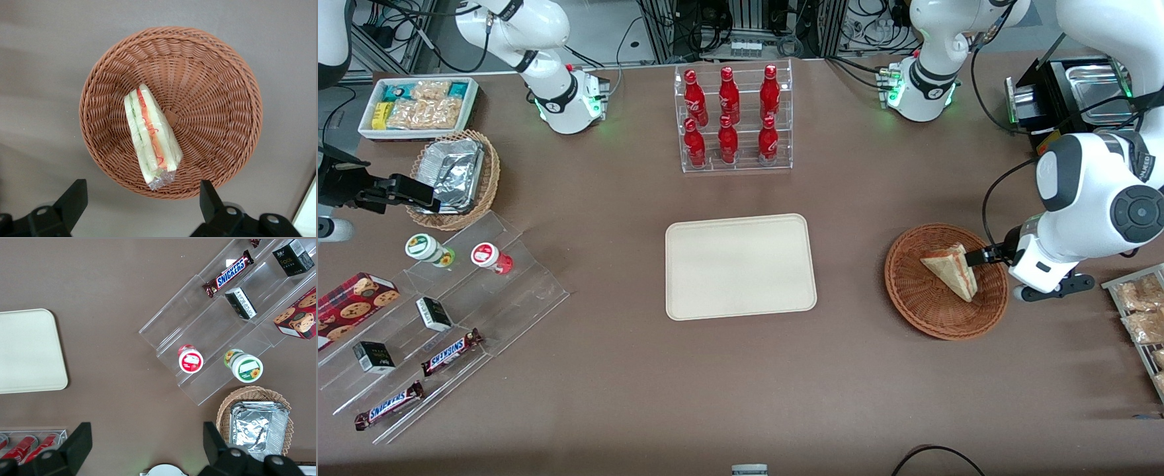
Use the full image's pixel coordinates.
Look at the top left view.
> Tell me how wide the basket near (217, 98) is. I need it in millimeters. Return JSON.
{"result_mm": 287}
> Tell me the distance from the viewpoint to the sandwich near (151, 133). I need it in millimeters. Return JSON.
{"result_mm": 274}
> I need the actual distance from the basket near (217, 98) to the sandwich near (151, 133), not the on-screen one. I need it in millimeters. Return JSON.
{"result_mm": 137}
> Tell me how far into the scene the basket near (217, 98) sits, measured from the camera. I need it in millimeters. Return JSON.
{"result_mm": 330}
